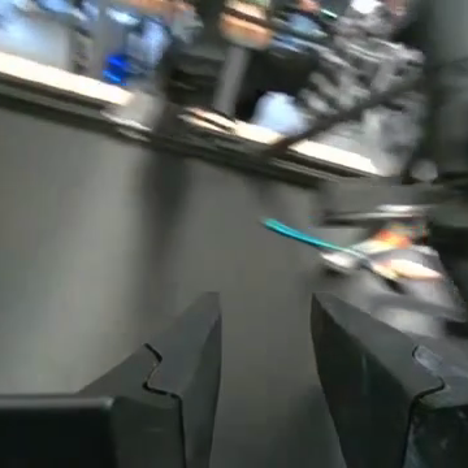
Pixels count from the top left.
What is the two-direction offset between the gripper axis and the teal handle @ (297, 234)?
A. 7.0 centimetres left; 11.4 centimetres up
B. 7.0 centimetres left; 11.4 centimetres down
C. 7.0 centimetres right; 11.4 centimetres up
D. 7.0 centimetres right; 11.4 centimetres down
D. 7.0 centimetres right; 11.4 centimetres down
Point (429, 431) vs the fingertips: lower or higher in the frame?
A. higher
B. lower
B. lower
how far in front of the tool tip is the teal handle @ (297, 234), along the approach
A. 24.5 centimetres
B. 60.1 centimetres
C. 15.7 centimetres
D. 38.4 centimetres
D. 38.4 centimetres
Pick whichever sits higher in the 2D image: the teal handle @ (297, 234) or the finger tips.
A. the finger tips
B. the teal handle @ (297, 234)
B. the teal handle @ (297, 234)
